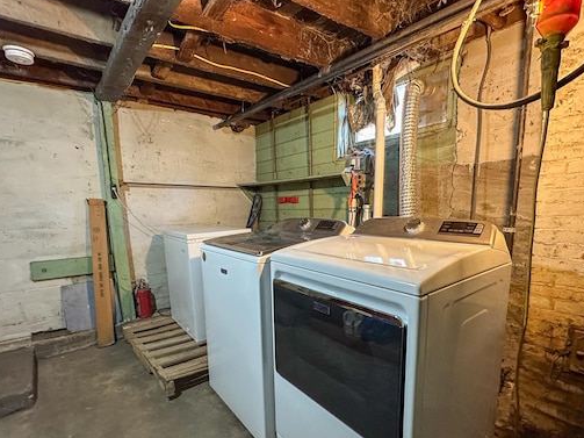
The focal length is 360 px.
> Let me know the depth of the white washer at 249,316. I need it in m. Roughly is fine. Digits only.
1.8
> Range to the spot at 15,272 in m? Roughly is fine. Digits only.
2.8
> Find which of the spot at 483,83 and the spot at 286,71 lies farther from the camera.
spot at 286,71
